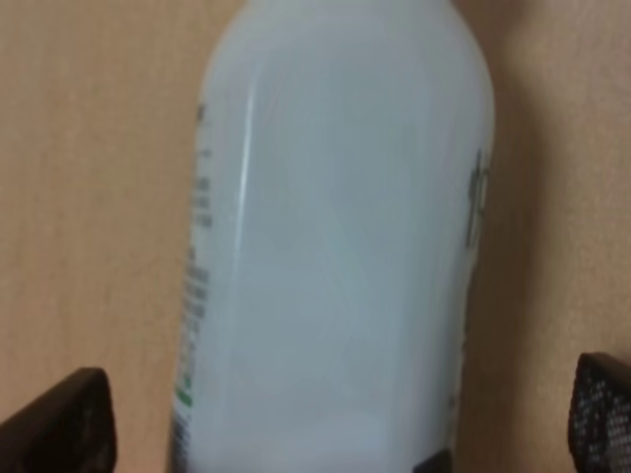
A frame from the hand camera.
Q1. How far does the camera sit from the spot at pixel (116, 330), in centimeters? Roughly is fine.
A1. 17 cm.

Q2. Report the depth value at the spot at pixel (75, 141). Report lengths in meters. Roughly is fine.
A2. 0.17 m.

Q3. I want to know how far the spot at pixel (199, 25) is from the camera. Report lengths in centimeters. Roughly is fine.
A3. 17 cm.

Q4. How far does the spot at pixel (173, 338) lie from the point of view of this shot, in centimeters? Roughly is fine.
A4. 17 cm.

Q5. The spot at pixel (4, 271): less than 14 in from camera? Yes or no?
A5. Yes.

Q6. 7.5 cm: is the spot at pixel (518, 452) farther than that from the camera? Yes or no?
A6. Yes.

